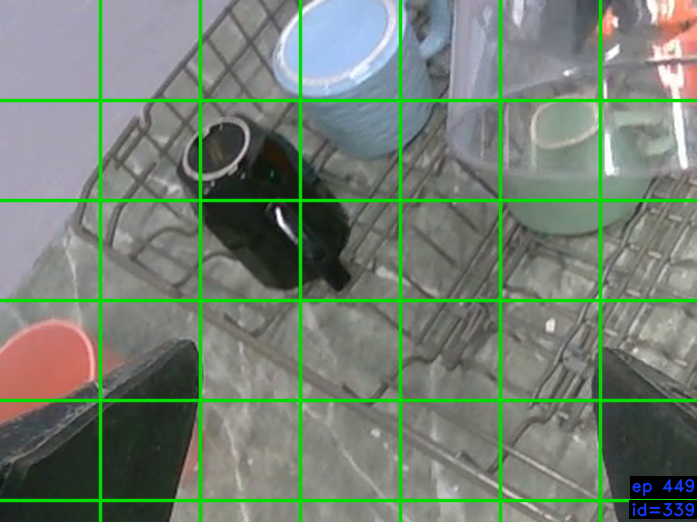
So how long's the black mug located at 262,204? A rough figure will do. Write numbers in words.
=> Thirteen centimetres
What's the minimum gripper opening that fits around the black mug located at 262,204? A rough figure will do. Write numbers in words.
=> Eight centimetres
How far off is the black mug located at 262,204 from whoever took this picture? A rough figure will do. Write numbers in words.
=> Forty-six centimetres
